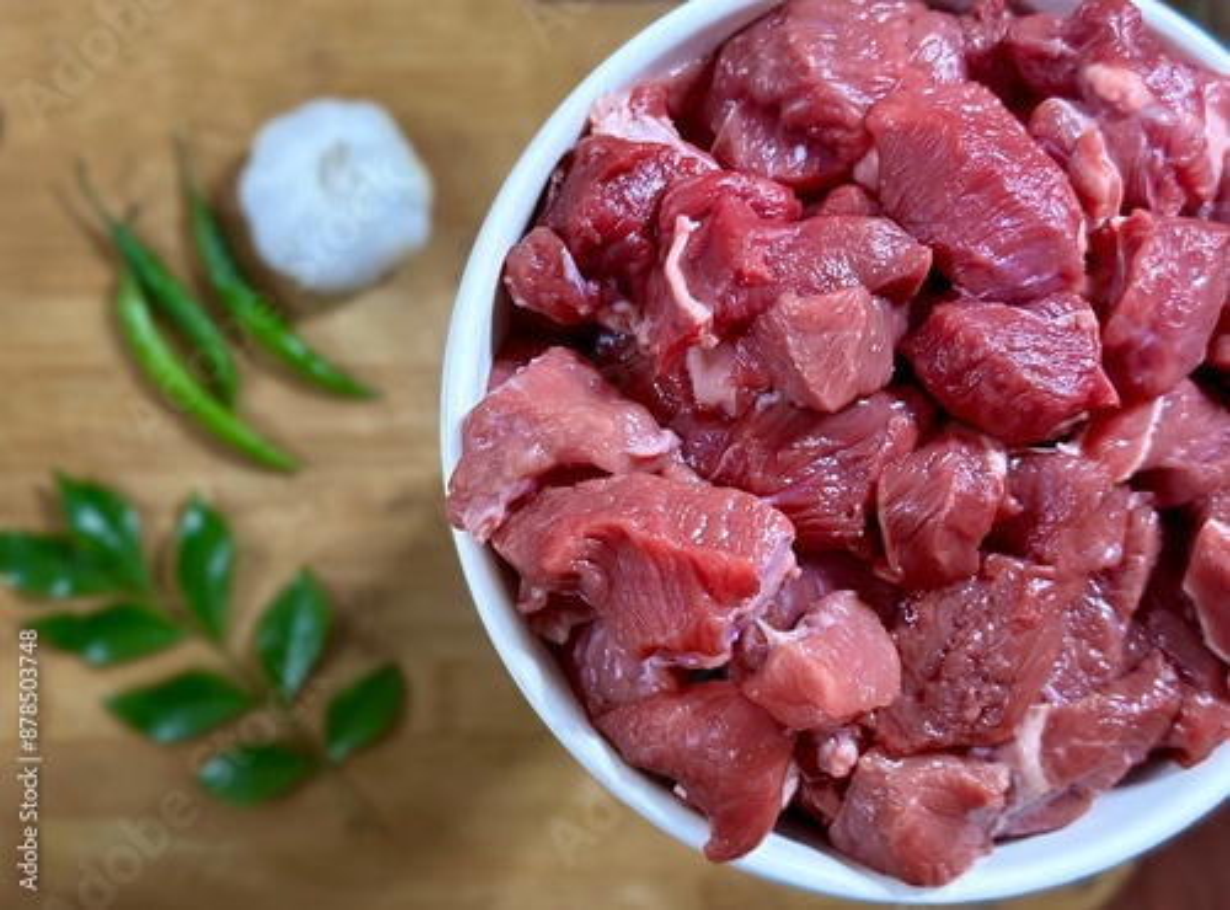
the green chili pepper at x=252, y=298 span across ... 9 mm
the garlic bulb width across ... 50 mm
the green chili pepper at x=252, y=298 size along longest axis ... 80 mm
